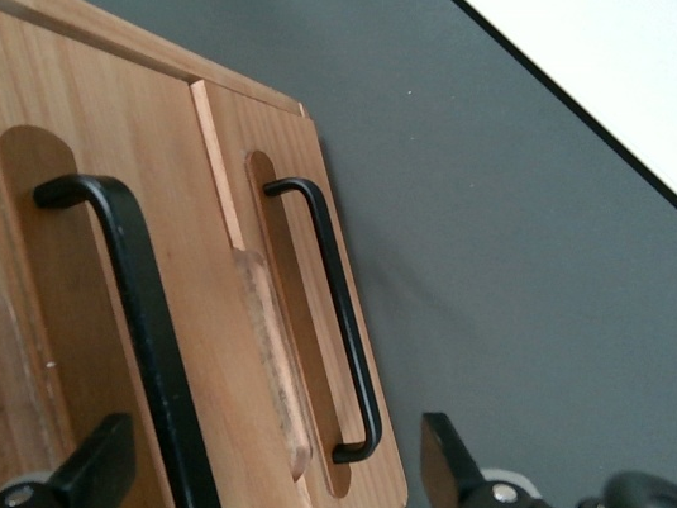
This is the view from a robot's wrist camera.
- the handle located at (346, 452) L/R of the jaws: right
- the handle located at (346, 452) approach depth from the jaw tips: 5 inches
